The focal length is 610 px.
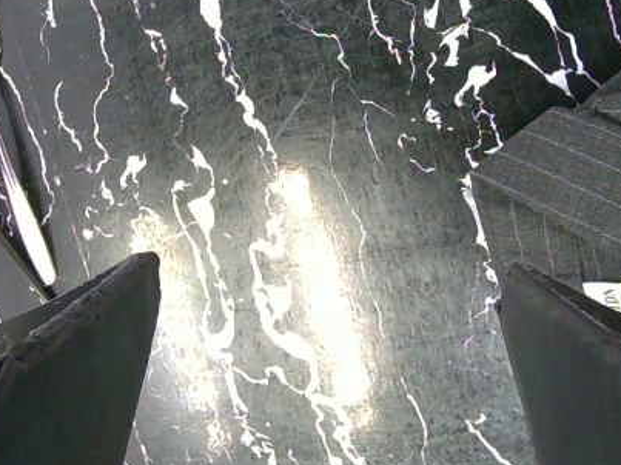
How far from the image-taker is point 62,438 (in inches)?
3.99

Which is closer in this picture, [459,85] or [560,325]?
[560,325]

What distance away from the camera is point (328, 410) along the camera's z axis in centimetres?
33.4

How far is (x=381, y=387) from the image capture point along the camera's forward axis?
0.319 metres

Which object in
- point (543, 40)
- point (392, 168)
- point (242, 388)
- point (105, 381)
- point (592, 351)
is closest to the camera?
point (592, 351)

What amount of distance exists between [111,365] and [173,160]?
0.218 metres

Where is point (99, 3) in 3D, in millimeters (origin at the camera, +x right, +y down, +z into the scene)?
(-113, -123, 318)

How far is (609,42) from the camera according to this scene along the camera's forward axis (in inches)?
9.51

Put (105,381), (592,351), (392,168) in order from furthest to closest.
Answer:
1. (392,168)
2. (105,381)
3. (592,351)

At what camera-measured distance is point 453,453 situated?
31.5cm

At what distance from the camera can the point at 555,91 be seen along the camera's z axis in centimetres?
25.4

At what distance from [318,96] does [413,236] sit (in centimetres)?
8.2

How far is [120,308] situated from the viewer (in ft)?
0.413

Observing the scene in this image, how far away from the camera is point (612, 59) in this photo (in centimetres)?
24.3

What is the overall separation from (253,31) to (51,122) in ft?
0.452

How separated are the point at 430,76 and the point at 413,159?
0.039m

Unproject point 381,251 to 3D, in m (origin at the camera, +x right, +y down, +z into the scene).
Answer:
(0.035, 0.009, 0.300)

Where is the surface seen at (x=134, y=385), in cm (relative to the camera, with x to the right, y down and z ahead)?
(-3.9, 3.4, 13.6)

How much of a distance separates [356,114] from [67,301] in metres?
0.197

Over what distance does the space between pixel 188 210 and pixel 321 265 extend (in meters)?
0.080

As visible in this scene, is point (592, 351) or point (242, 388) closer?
point (592, 351)

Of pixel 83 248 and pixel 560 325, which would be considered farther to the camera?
pixel 83 248

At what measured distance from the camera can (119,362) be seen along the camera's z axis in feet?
0.412
